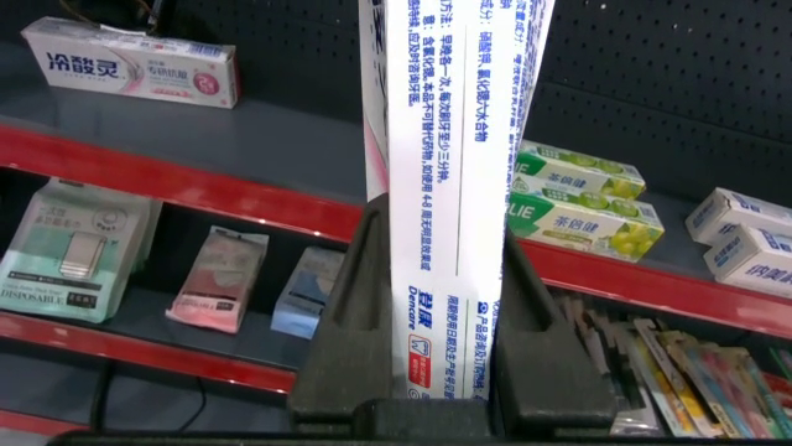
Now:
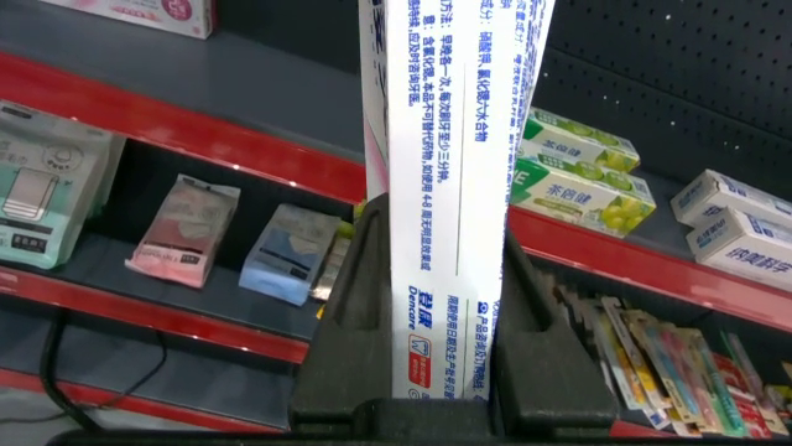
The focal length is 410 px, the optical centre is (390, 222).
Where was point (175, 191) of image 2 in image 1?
[209, 242]
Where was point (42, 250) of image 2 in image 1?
[93, 306]
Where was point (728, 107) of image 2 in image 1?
[737, 122]
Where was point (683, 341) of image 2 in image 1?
[729, 361]
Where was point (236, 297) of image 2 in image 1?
[269, 341]
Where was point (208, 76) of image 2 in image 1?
[235, 141]
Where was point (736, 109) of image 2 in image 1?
[747, 123]
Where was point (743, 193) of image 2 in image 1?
[756, 209]
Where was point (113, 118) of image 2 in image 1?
[154, 186]
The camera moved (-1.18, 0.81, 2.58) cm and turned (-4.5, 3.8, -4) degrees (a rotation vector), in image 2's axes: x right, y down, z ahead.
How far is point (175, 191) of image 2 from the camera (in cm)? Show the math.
In image 1: (209, 242)
Lens distortion: small
Corrected for the turn = (209, 242) rotated by (4.5, -3.8, 4) degrees = (176, 196)
Shift in y = 196 − 191 = 5 px, too small to triangulate
Depth ≈ 73.8 cm
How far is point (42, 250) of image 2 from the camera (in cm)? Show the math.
In image 1: (93, 306)
Lens distortion: small
Corrected for the turn = (93, 306) rotated by (4.5, -3.8, 4) degrees = (49, 254)
Shift in x = 49 − 42 = 7 px, too small to triangulate
Depth ≈ 62.6 cm
